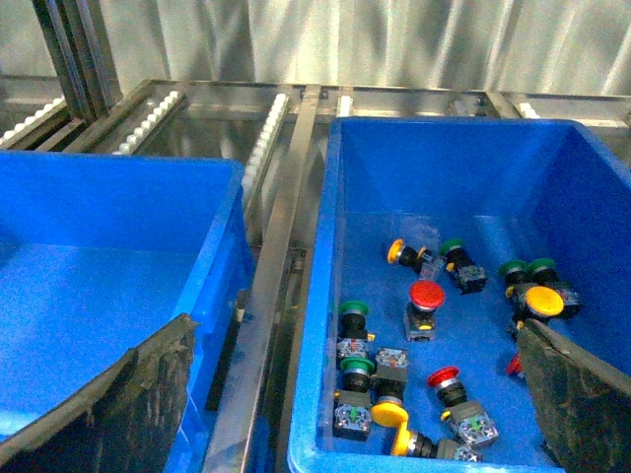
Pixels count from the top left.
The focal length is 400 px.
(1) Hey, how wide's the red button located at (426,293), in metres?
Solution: Around 0.042 metres.
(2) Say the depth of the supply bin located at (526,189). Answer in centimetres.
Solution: Around 63.4 centimetres.
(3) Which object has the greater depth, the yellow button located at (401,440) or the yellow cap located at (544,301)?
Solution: The yellow cap.
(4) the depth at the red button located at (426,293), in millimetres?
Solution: Around 476 millimetres.
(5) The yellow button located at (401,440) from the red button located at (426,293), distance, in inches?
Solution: Around 6.9 inches.
